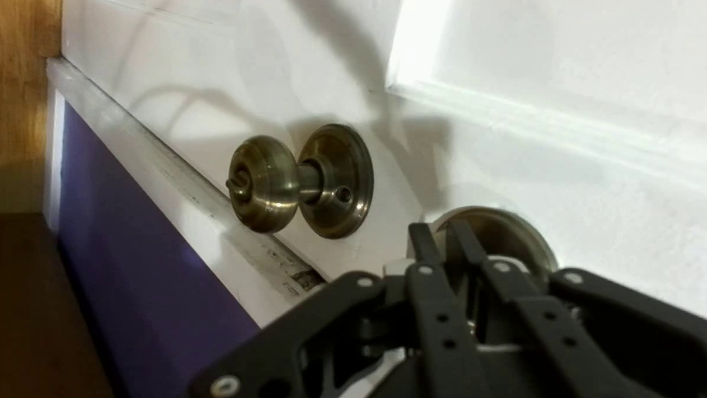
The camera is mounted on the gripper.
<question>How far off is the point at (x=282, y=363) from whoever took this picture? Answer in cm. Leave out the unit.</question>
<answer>9.0</answer>
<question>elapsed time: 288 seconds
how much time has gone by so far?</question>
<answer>288 seconds</answer>
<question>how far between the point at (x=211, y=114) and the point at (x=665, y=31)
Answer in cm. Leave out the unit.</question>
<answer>33.4</answer>
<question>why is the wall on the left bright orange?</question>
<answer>it isn't orange, the wall area on the left is purple.</answer>
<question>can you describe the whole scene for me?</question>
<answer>a black gripper reaches in from the bottom toward a round metal fitting on a white door. next to it is a round brass-colored knob with a small turn piece on its end. a purple surface and some brown wood show along the left side.</answer>
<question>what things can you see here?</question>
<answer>a door, a round knob, a wall, a gripper</answer>
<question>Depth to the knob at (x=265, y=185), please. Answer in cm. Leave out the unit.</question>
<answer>21.4</answer>
